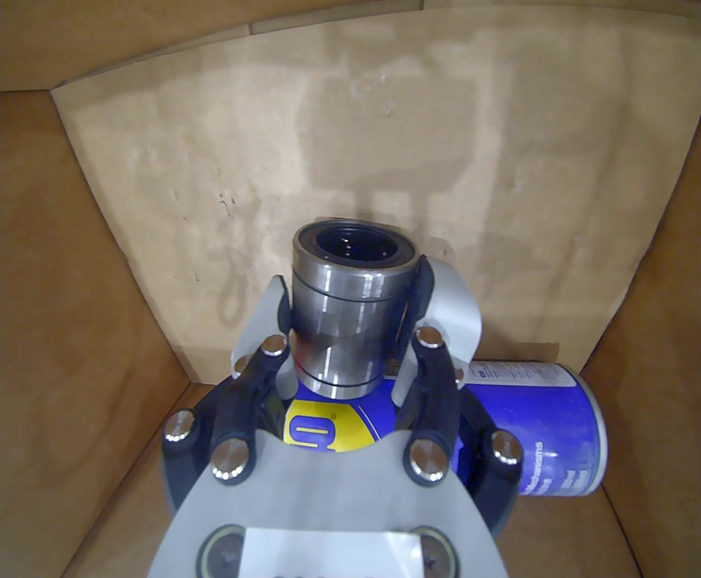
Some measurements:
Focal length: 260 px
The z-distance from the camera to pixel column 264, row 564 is 45 millimetres.
